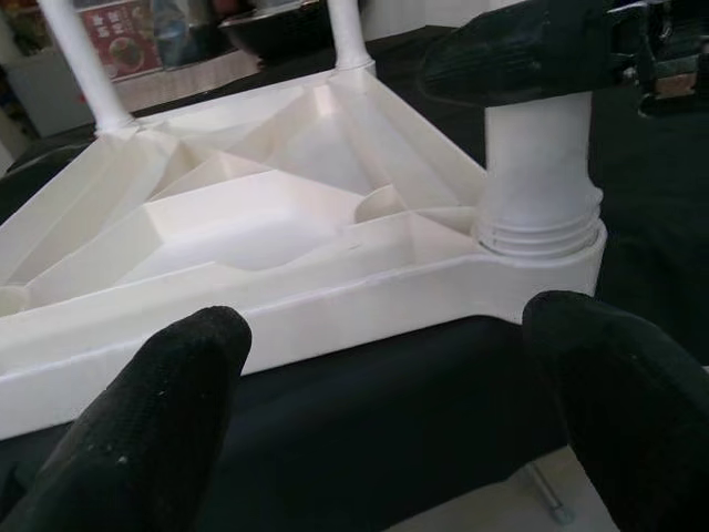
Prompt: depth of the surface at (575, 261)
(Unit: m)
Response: 0.192

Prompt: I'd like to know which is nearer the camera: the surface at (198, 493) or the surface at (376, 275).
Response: surface at (198, 493)

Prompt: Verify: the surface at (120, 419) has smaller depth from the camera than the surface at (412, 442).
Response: Yes.

